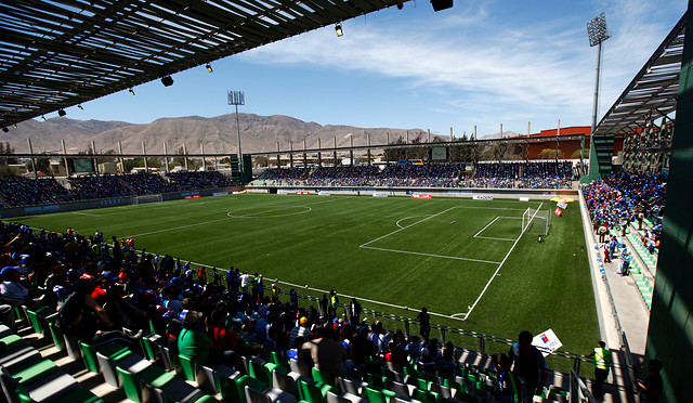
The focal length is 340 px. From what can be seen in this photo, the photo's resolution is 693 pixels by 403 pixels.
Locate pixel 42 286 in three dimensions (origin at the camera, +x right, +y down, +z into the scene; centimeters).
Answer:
(-686, 192, 762)

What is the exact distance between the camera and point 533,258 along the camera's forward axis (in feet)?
61.7

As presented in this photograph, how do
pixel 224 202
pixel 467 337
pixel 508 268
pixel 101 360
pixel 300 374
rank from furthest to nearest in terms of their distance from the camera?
pixel 224 202 > pixel 508 268 > pixel 467 337 > pixel 300 374 > pixel 101 360

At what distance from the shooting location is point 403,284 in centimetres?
1555

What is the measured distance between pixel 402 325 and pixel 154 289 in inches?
313

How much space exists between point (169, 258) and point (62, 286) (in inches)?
304

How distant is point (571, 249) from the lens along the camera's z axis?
20.2 m

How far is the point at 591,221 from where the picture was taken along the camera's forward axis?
74.5 ft

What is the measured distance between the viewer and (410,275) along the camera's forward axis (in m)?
16.7

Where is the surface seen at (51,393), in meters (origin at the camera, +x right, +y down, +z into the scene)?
(-3.35, 2.18, 3.83)

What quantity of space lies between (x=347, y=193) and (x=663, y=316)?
5028cm

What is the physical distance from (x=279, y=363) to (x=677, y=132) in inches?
336

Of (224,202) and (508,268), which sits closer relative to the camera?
(508,268)

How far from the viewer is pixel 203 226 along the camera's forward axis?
101 feet

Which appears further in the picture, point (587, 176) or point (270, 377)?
point (587, 176)

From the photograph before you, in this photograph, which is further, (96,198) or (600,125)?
(96,198)

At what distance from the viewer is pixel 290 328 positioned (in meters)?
8.61

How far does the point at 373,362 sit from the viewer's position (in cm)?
643

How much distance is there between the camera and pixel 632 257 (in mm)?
15648

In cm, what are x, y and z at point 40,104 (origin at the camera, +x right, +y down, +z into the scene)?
(-1530, -485, 1689)

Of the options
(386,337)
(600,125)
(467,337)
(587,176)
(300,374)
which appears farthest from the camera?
(587,176)

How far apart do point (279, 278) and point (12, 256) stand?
9610 mm

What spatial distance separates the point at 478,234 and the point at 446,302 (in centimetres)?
1288
